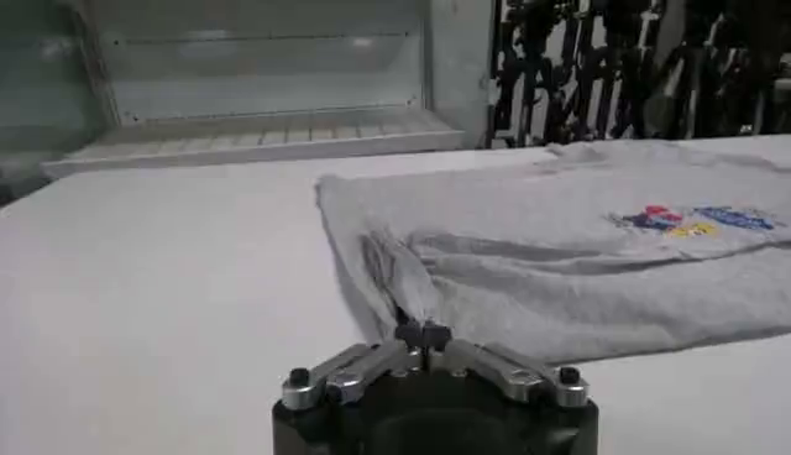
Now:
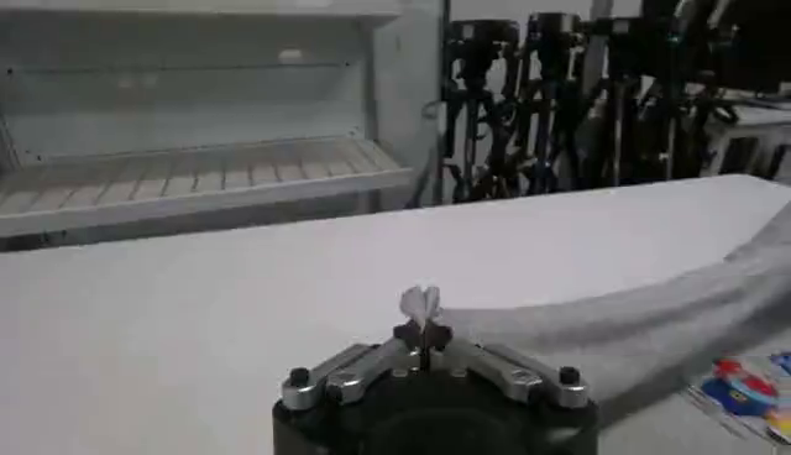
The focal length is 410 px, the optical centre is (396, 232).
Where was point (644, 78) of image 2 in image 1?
[729, 45]
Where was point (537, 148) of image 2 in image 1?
[598, 120]
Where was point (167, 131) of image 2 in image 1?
[241, 97]
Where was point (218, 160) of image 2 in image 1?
[283, 122]
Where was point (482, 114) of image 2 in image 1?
[539, 80]
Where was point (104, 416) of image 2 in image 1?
[175, 262]
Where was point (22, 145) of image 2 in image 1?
[125, 107]
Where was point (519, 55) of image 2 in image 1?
[580, 15]
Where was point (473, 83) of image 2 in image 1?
[532, 50]
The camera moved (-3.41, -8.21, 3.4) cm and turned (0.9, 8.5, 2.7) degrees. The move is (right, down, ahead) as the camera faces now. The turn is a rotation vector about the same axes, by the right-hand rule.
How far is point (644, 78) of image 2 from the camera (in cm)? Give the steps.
Match in image 1: (729, 45)
Lens distortion: small
With the camera's turn undone = (729, 45) rotated by (-0.9, -8.5, -2.7) degrees = (629, 58)
Parallax in y = 58 - 78 = -20 px
Pixels from centre = 58 - 232 = -174 px
Depth = (focal length * move down - pixels from centre * move ahead) / parallax = (410 * (-8.21) - (-174) * 3.4) / (-20) = (-3366.1 - (-591.6)) / (-20) = -2774.5 / (-20) = 138.7 cm
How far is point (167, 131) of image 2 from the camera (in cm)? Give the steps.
Match in image 1: (241, 97)
Lens distortion: small
With the camera's turn undone = (241, 97) rotated by (-0.9, -8.5, -2.7) degrees = (161, 104)
Parallax in y = 104 - 131 = -27 px
Pixels from centre = 104 - 232 = -128 px
Depth = (focal length * move down - pixels from centre * move ahead) / parallax = (410 * (-8.21) - (-128) * 3.4) / (-27) = (-3366.1 - (-435.2)) / (-27) = -2930.9 / (-27) = 108.6 cm
